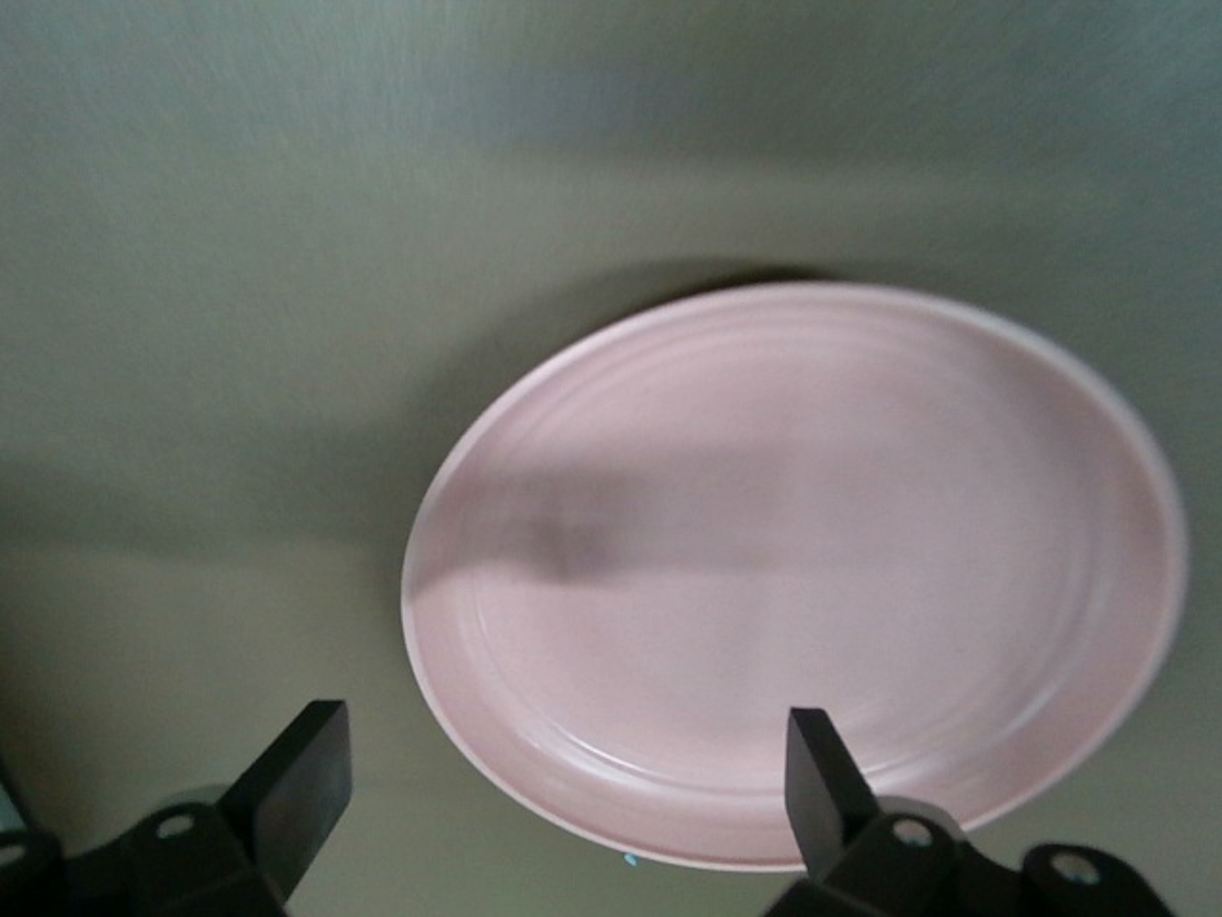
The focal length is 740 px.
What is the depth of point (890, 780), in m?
0.243
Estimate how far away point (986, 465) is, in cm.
19.4
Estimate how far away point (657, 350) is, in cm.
17.7
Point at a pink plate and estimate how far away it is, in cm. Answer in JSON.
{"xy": [802, 574], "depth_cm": 21.2}
